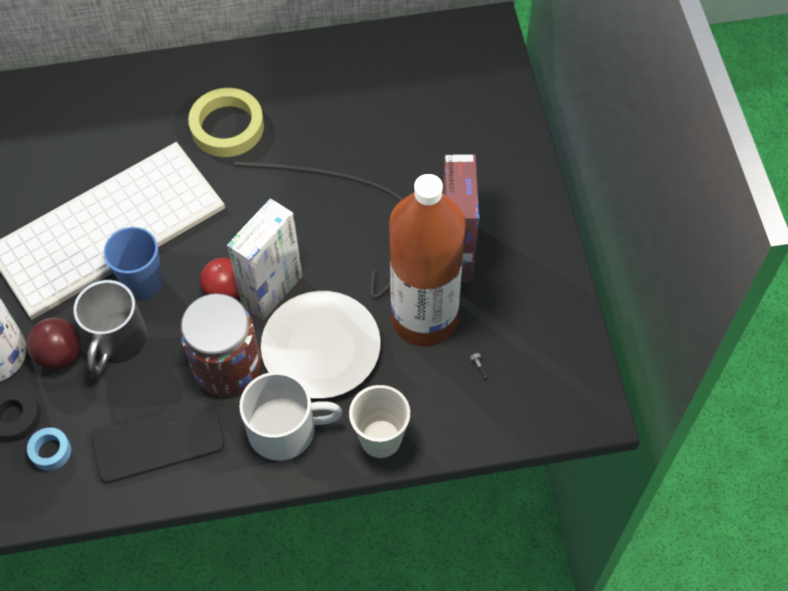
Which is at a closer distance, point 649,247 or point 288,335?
point 649,247

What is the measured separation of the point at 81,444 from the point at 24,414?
81mm

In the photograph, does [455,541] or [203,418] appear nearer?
[203,418]

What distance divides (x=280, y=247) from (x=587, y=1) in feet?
1.676

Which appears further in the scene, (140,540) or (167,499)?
(140,540)

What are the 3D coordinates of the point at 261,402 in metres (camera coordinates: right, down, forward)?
(-0.168, 0.135, 1.529)

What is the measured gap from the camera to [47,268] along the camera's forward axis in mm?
1622

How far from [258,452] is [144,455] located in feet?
0.462

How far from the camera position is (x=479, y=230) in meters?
1.665

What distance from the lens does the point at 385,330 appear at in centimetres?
159.2

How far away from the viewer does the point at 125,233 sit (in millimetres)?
1569

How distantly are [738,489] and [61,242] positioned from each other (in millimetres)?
1423

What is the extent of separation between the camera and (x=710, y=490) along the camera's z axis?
237.7cm

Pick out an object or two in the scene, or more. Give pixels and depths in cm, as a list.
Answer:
- mug (280, 414): 153.2 cm

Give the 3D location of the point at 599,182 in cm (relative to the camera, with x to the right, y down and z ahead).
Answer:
(28.1, -15.4, 164.9)

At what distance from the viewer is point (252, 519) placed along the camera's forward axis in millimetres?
2356

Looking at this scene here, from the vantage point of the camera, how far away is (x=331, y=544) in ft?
7.649

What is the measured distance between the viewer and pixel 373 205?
5.532 ft
